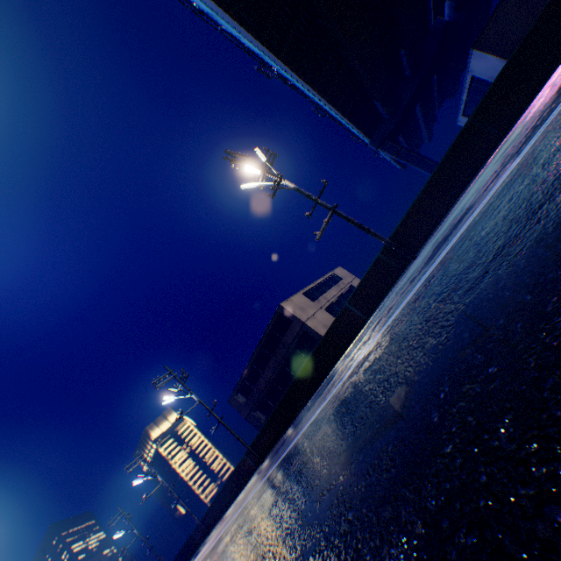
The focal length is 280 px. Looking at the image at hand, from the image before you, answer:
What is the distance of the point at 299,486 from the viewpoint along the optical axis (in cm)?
275

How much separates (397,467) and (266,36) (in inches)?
856

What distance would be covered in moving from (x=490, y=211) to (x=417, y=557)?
3.37m

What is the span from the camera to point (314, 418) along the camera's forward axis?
6.01 m

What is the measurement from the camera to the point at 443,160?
10344 millimetres

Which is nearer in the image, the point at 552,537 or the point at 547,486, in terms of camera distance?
the point at 552,537

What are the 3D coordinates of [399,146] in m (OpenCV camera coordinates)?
(17.92, -20.16, 42.31)

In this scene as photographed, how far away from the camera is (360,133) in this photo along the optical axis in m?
39.0

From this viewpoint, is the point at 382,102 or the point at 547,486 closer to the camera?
the point at 547,486

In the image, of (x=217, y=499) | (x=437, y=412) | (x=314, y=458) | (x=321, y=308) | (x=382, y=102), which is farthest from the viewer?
(x=382, y=102)

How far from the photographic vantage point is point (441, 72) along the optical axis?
190 feet

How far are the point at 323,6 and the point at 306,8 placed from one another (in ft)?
5.28

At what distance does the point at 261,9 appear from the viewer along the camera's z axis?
1573 centimetres

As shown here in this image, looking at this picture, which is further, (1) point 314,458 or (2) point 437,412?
(1) point 314,458

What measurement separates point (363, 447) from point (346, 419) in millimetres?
1109

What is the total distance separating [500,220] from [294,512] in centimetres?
298

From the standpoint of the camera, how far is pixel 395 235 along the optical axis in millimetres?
11719

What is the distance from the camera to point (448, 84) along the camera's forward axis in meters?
68.5

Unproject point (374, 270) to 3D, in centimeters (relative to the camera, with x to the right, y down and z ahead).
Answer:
(419, -45, 1247)

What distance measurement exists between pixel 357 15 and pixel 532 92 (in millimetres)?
17288

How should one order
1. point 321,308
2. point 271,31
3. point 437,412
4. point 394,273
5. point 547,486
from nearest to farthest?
point 547,486
point 437,412
point 394,273
point 271,31
point 321,308

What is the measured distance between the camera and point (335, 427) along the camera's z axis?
3086 mm

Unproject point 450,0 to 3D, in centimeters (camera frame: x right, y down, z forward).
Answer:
(2114, -3473, 3478)
